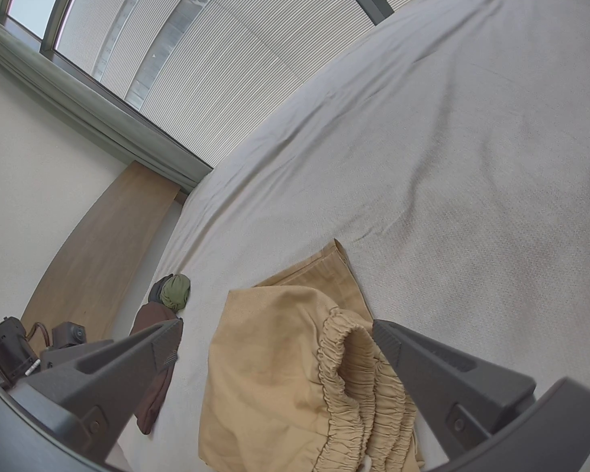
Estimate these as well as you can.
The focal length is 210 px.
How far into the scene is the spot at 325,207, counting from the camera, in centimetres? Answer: About 30.5 centimetres from the camera.
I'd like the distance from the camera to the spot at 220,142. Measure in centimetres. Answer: Looks like 120.4 centimetres.
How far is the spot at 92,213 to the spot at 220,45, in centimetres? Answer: Somewhere around 113.7 centimetres.
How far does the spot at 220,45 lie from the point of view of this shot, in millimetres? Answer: 787 millimetres.
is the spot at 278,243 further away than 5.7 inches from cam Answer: Yes
